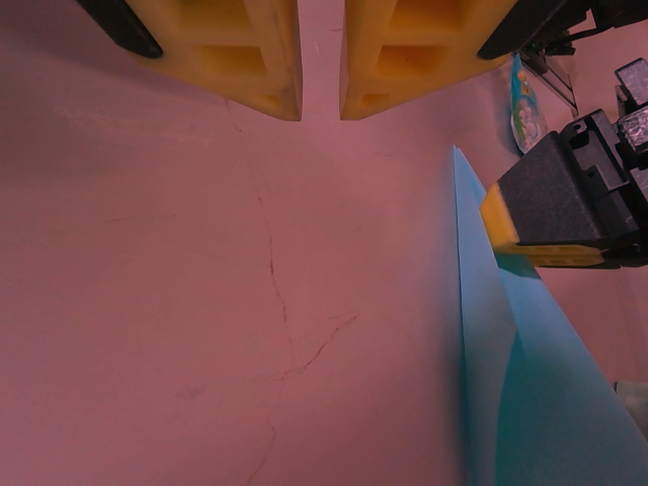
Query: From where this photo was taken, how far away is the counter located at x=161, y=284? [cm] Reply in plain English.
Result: The camera's distance to the counter located at x=161, y=284 comes out to 10 cm.
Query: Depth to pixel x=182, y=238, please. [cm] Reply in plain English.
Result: The distance from the camera to pixel x=182, y=238 is 11 cm.
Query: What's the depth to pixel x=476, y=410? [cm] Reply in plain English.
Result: Along the camera's viewing axis, pixel x=476, y=410 is 20 cm out.
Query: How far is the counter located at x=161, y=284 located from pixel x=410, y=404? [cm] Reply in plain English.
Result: The 3D distance between the counter located at x=161, y=284 and pixel x=410, y=404 comes to 12 cm.
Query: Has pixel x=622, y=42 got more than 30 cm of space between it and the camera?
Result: Yes
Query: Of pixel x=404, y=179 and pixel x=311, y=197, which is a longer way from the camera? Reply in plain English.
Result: Of pixel x=404, y=179 and pixel x=311, y=197, the camera is farther from pixel x=404, y=179.
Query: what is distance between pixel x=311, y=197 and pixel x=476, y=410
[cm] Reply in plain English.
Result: The distance separating pixel x=311, y=197 and pixel x=476, y=410 is roughly 14 cm.
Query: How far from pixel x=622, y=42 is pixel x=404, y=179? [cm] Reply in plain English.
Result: Straight-line distance, pixel x=404, y=179 to pixel x=622, y=42: 67 cm.
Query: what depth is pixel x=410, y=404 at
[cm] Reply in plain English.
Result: From the viewpoint of this photo, pixel x=410, y=404 is 17 cm away.
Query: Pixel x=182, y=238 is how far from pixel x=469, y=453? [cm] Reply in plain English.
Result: A straight line from pixel x=469, y=453 to pixel x=182, y=238 would be 18 cm long.
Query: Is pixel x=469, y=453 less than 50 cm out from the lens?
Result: Yes
